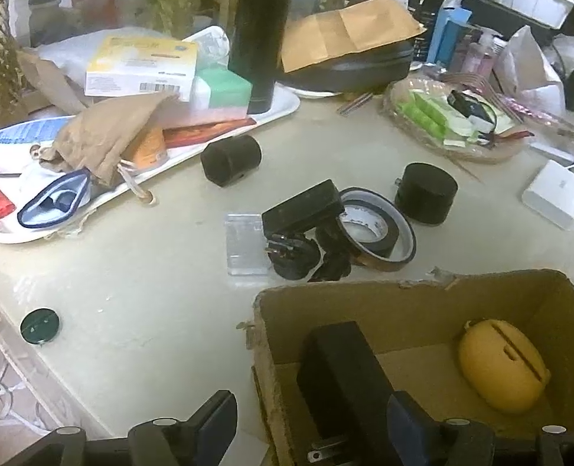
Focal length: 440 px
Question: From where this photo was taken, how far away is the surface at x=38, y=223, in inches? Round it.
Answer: roughly 12 in

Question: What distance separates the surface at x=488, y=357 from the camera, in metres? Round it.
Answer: roughly 0.26 m

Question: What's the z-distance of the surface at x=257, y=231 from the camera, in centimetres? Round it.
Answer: roughly 37 cm

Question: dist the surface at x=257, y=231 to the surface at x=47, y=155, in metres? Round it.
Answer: roughly 0.20 m

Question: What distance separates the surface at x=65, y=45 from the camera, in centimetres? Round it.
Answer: roughly 46 cm

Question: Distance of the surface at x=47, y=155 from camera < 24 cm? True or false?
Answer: false

